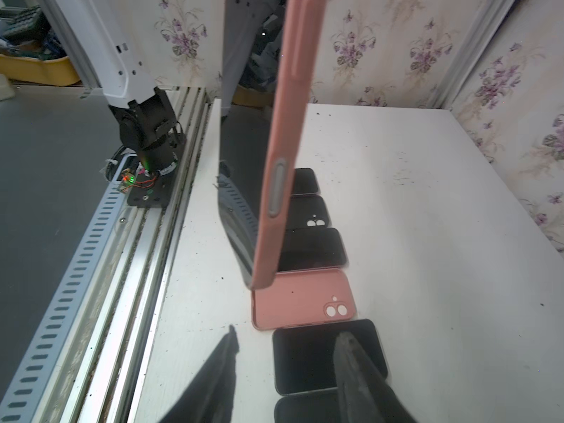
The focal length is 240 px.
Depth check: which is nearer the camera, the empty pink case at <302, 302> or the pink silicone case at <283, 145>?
The pink silicone case

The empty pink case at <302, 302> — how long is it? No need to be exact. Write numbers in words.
One hundred fifty-three millimetres

